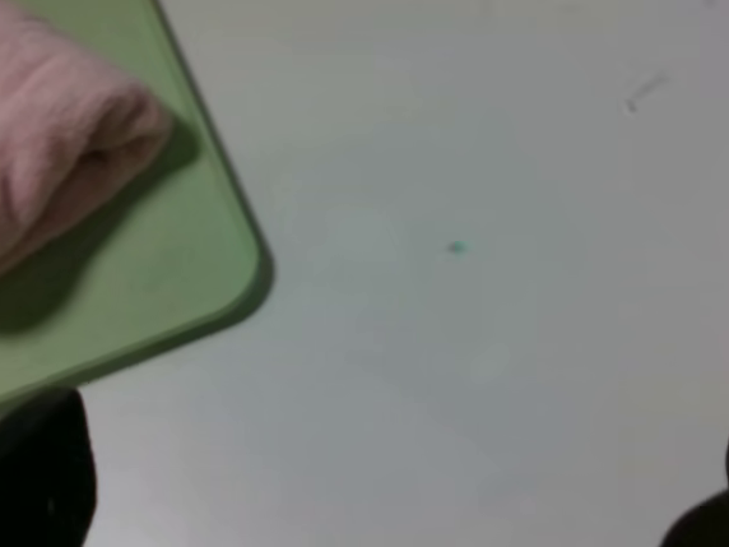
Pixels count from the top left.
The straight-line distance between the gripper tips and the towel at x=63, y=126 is 0.33 m.
